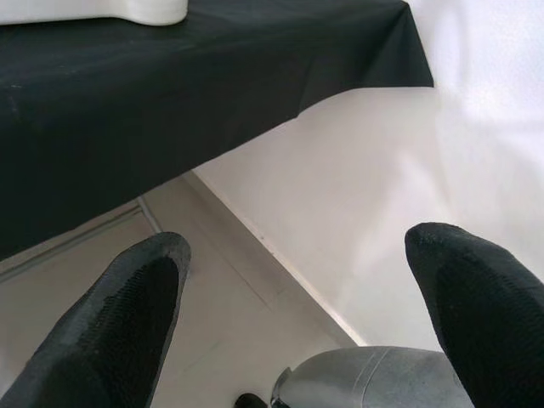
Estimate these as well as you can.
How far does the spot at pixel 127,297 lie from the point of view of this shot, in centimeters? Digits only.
6.8
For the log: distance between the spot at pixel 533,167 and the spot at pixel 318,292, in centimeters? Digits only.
59.2
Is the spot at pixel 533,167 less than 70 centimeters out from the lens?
yes
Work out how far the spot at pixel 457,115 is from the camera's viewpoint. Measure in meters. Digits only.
0.469
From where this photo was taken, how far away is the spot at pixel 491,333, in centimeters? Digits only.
6.7
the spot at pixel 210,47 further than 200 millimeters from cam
yes
